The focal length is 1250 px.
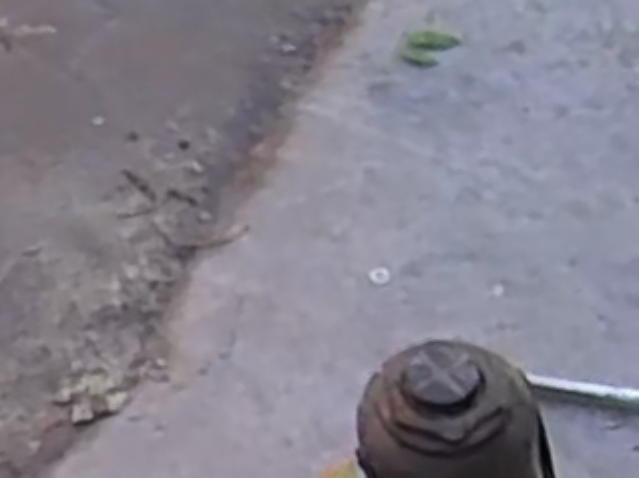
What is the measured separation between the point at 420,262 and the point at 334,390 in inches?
5.67

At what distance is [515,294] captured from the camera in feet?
3.519

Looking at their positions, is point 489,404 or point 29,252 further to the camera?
point 29,252

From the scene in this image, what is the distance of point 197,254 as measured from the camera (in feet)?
3.700

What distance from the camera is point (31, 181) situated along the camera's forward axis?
1172 mm

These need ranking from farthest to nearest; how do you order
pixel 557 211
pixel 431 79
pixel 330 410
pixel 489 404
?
pixel 431 79
pixel 557 211
pixel 330 410
pixel 489 404

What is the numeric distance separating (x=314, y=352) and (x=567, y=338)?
0.206 m

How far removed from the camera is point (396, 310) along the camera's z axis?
109.0cm

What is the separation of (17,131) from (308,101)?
28.9 cm

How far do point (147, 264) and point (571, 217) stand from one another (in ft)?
1.232

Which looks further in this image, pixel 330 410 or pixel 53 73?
pixel 53 73

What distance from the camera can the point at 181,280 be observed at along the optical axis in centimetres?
111.2

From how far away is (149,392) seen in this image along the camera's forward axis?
1.046 meters

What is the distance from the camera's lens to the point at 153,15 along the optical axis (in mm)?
1298

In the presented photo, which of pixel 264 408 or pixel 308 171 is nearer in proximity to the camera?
pixel 264 408

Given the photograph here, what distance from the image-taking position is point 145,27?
1.290 m

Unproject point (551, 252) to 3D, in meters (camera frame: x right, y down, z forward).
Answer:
(0.197, 0.011, 1.093)

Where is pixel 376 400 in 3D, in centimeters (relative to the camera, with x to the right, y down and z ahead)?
(3.4, 9.8, 77.7)

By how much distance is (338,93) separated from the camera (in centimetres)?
124.6

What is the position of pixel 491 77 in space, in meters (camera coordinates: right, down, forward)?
(0.169, -0.159, 1.245)

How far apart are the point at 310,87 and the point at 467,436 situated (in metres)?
0.586

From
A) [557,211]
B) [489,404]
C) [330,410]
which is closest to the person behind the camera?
[489,404]

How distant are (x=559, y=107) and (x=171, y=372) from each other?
1.474ft
